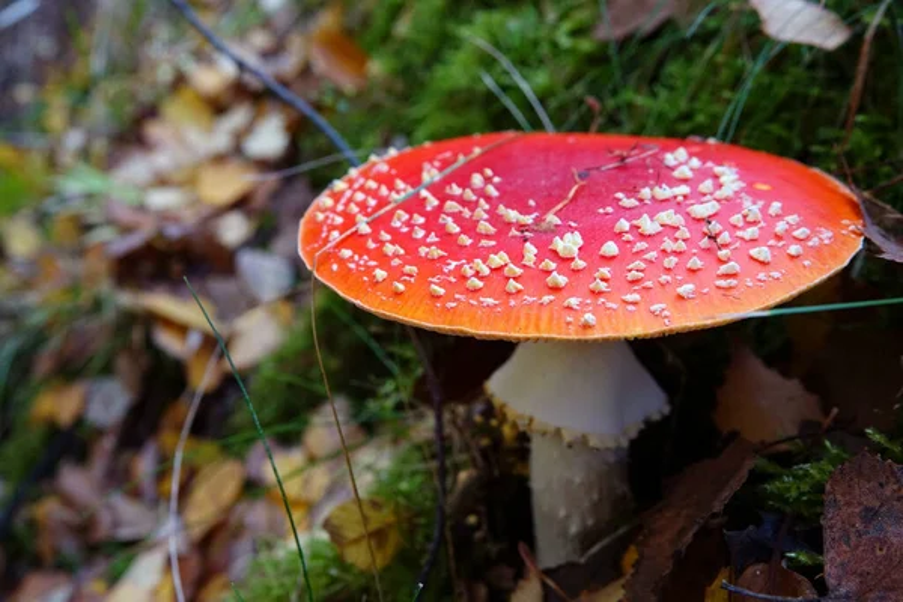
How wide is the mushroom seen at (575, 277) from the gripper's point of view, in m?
I'd estimate 0.124 m.

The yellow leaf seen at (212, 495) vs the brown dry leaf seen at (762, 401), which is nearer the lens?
The nearer one is the brown dry leaf.

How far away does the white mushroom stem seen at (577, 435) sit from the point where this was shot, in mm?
That's 250 mm.

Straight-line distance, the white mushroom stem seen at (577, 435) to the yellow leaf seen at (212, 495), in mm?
~177 mm

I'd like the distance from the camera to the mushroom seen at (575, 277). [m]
Around 0.206 m.

